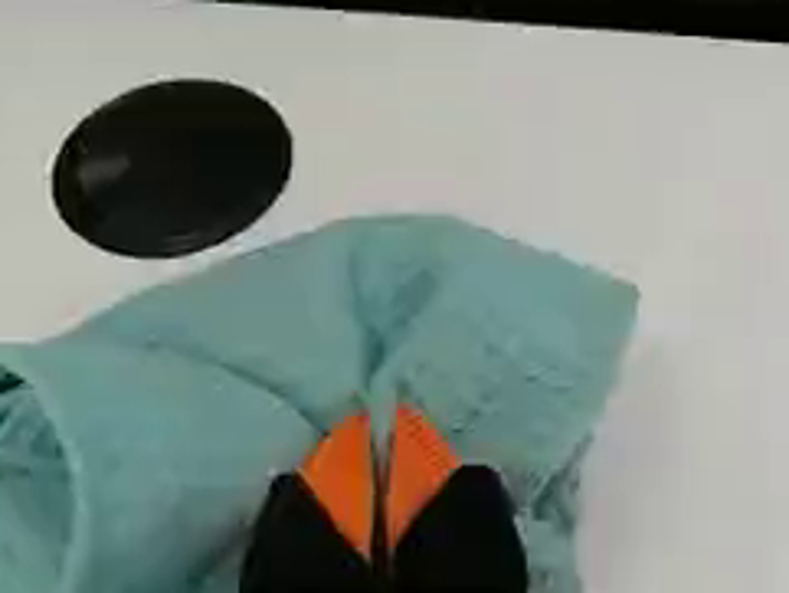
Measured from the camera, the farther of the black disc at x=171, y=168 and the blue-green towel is the black disc.
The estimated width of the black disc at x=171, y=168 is 0.09 m.
